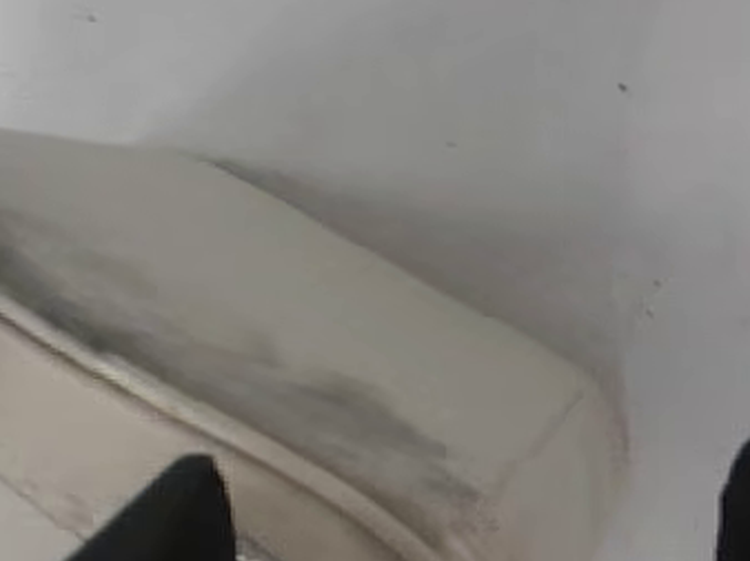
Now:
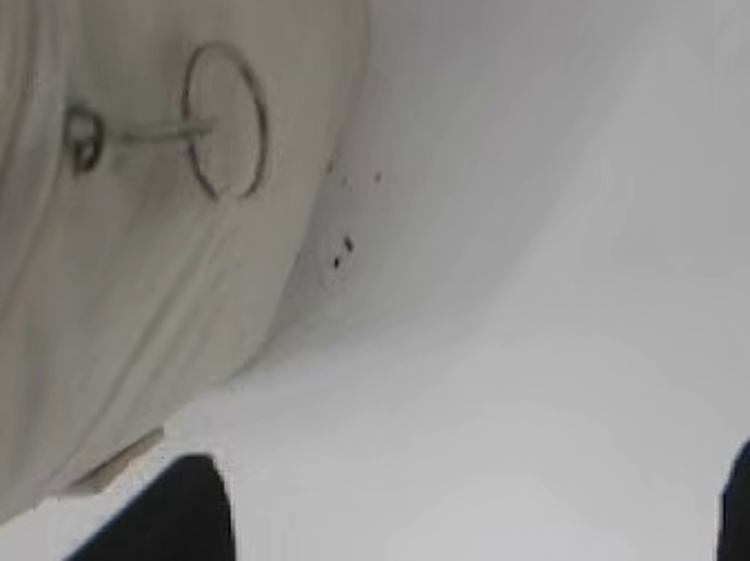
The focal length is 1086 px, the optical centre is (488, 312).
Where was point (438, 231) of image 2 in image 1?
out of view
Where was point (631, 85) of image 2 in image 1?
out of view
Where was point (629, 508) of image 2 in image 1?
out of view
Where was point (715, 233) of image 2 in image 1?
out of view
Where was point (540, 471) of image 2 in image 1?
out of view
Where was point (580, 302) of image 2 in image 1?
out of view
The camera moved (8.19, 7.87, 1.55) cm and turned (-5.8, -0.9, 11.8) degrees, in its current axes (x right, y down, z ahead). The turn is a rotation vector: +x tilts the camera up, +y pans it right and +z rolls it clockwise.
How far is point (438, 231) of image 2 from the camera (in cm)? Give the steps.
Same point in image 1: out of view, so can't triangulate
Depth by eye ≈ 26.9 cm
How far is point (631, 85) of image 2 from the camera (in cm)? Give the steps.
Same point in image 1: out of view, so can't triangulate
Depth by eye ≈ 25.0 cm
